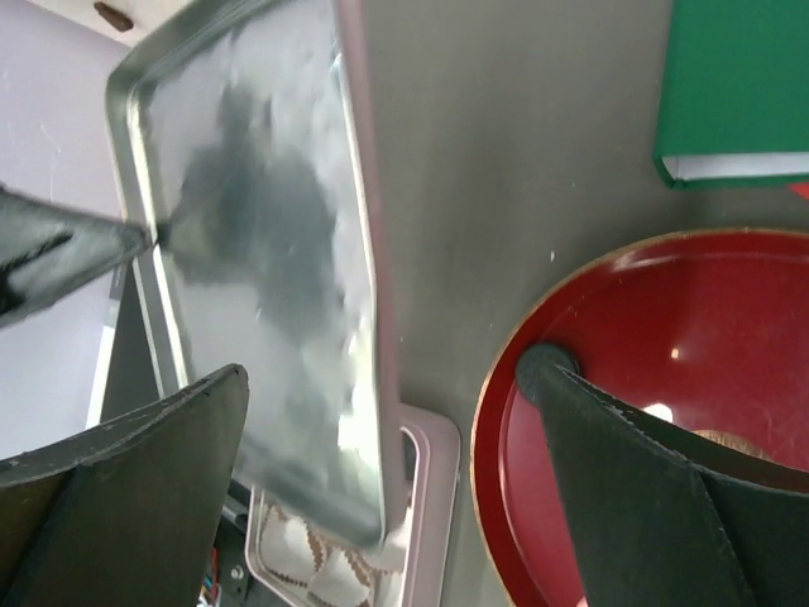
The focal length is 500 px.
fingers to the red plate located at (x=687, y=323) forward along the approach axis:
4.1in
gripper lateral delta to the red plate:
right by 6.9in
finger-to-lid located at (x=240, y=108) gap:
4.8in
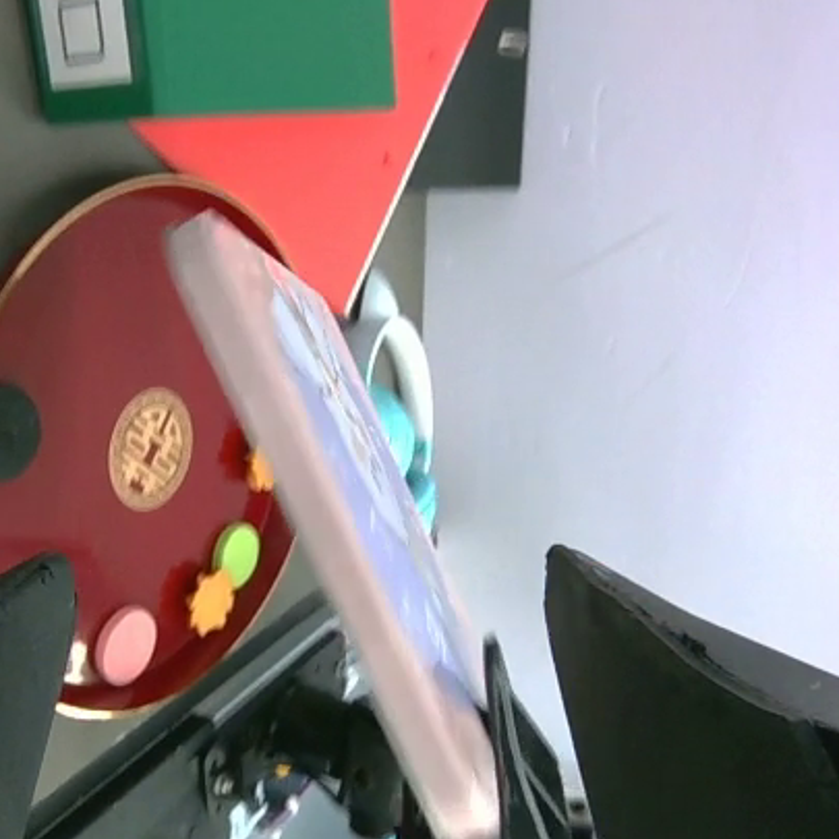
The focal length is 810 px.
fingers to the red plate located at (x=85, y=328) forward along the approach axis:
9.4in
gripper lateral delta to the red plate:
left by 4.5in
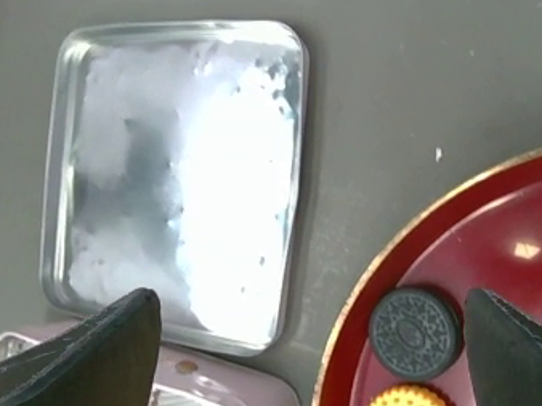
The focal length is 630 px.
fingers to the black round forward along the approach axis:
2.8in
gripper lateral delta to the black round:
right by 1.8in
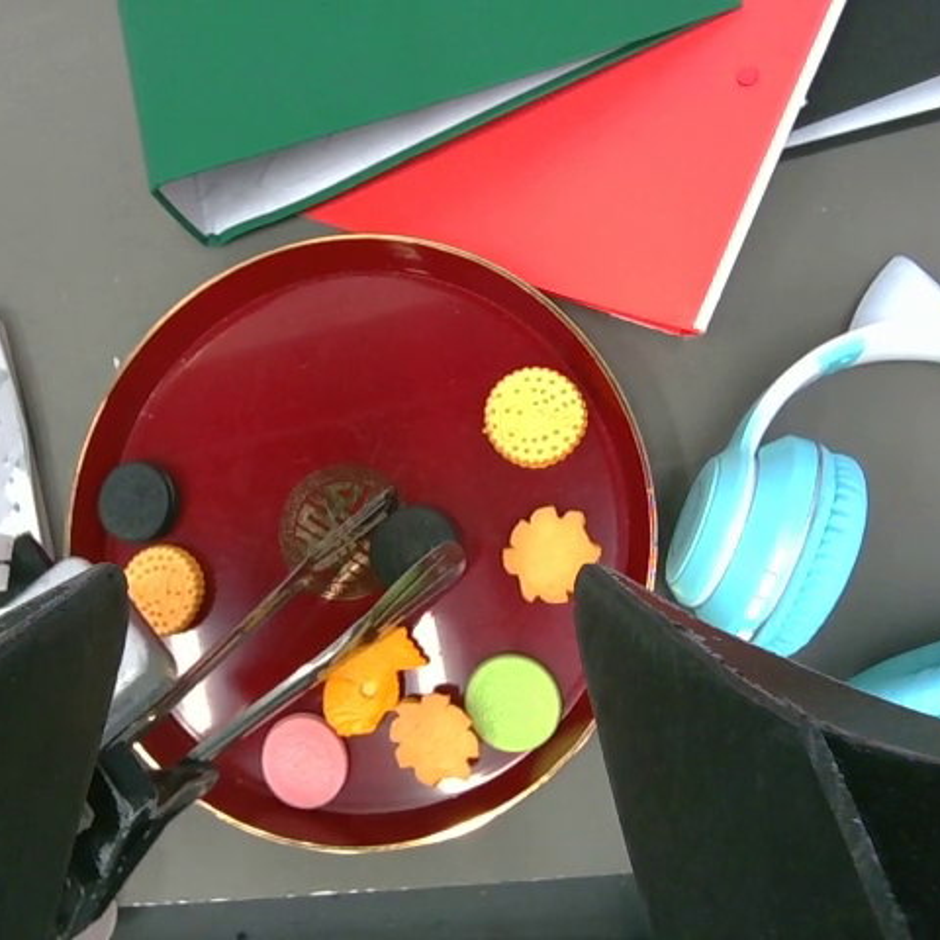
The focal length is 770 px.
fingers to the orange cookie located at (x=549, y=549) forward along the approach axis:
4.8in
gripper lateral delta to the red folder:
right by 4.8in
